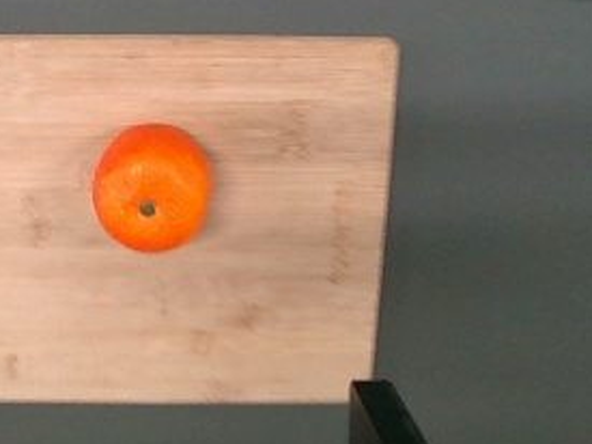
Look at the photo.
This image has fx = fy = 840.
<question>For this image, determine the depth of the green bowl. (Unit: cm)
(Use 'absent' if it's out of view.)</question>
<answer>absent</answer>
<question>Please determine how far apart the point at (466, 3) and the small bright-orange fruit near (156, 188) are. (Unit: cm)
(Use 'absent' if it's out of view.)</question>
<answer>21.3</answer>
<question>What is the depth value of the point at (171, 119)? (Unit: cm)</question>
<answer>48.4</answer>
